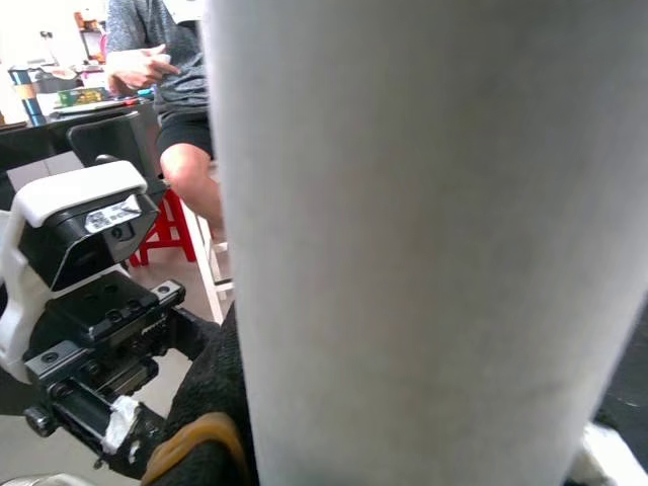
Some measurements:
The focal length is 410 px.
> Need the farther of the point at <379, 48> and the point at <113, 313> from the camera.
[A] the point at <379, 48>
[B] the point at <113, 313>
[B] the point at <113, 313>
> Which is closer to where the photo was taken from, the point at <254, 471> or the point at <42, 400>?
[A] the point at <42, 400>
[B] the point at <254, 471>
[B] the point at <254, 471>
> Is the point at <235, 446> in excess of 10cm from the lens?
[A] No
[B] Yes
[A] No
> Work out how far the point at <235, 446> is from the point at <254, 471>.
0.7cm
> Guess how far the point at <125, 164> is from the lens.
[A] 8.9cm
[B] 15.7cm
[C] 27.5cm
[B] 15.7cm
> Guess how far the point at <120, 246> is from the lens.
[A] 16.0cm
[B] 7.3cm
[A] 16.0cm
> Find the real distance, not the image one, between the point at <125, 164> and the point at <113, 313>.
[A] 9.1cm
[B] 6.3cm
[B] 6.3cm
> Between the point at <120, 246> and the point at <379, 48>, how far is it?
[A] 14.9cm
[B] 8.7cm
[A] 14.9cm
